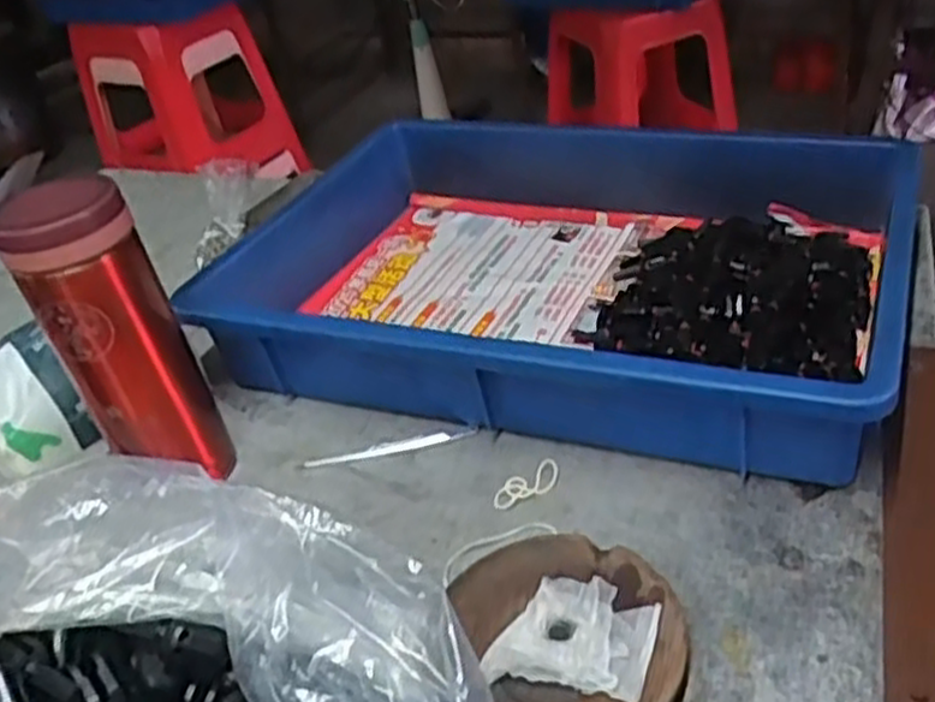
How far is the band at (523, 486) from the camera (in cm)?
48.4
